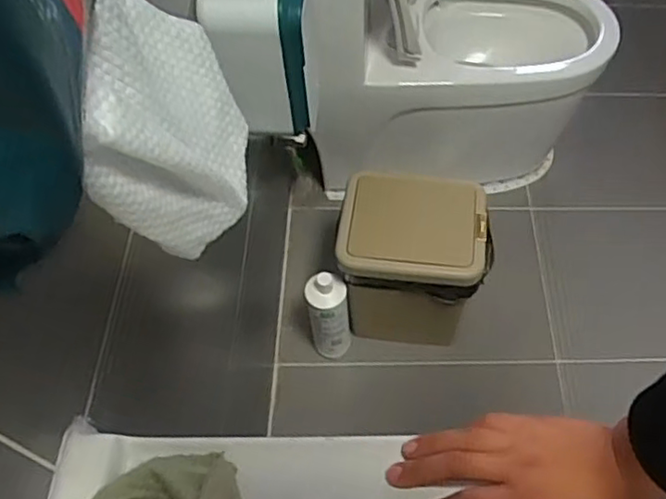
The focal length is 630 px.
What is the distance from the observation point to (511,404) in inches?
53.30

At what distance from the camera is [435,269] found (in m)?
1.050

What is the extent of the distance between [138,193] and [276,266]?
115.6 centimetres

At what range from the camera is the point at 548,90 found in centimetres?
124.2

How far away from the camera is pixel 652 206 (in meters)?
1.491

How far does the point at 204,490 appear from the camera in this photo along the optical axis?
396 mm

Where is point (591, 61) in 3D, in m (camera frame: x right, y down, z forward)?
(0.523, -0.382, 1.226)

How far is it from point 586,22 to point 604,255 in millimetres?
569

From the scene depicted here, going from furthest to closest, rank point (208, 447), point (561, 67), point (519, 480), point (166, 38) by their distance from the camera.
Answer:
point (561, 67) > point (208, 447) > point (519, 480) > point (166, 38)

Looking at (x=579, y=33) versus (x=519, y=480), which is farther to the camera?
(x=579, y=33)

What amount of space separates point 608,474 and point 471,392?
0.987 m

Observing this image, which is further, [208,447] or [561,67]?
[561,67]

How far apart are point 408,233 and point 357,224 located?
8.9 cm

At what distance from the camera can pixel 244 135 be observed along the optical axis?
321 millimetres

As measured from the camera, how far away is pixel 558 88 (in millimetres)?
1238

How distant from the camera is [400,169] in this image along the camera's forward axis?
59.49 inches

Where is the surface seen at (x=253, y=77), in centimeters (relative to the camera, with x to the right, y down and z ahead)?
(-9.8, -21.7, 81.3)

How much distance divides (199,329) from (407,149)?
0.606 m

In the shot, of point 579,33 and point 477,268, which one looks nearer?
point 477,268

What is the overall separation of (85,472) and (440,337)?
3.304 feet

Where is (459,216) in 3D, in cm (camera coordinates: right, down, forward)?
(22.4, -5.9, 108.7)

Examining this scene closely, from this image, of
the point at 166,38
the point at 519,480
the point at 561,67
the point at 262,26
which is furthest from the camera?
the point at 561,67

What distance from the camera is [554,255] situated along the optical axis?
1.548 m
